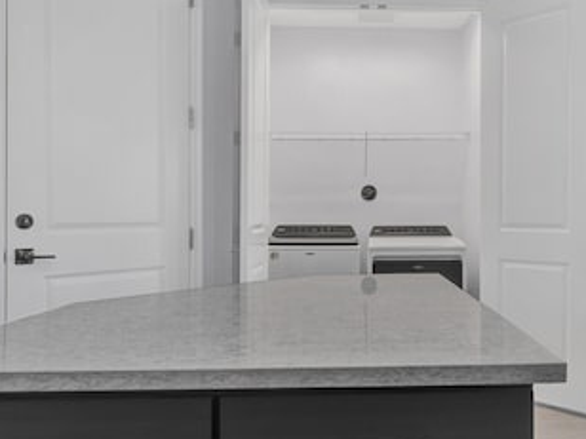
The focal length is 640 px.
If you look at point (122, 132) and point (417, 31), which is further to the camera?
point (417, 31)

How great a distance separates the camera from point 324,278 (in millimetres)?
1980

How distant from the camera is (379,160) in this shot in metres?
4.97

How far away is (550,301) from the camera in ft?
10.9

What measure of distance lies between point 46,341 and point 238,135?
7.79 feet

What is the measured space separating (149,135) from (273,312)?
1897mm

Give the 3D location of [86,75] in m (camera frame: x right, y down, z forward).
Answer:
(-0.86, -0.61, 2.87)

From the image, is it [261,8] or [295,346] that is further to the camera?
[261,8]

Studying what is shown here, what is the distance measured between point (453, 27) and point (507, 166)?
1689 millimetres

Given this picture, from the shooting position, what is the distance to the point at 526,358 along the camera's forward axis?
869mm

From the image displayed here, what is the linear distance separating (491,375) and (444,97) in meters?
4.33

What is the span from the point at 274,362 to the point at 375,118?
13.9ft

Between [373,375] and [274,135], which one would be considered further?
[274,135]

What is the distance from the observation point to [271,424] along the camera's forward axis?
89 cm

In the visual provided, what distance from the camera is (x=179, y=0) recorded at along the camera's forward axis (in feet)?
10.3

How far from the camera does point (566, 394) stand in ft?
10.8

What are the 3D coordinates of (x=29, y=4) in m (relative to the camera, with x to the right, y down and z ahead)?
(-1.03, -0.86, 2.73)

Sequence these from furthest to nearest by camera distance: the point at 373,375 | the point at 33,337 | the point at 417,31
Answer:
the point at 417,31, the point at 33,337, the point at 373,375

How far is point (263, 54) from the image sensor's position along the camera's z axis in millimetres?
3552

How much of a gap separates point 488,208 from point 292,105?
198 centimetres

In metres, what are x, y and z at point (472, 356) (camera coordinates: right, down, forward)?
(0.26, 0.20, 0.90)

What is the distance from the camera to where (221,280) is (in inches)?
131

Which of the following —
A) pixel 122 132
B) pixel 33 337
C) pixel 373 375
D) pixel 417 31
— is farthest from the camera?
pixel 417 31
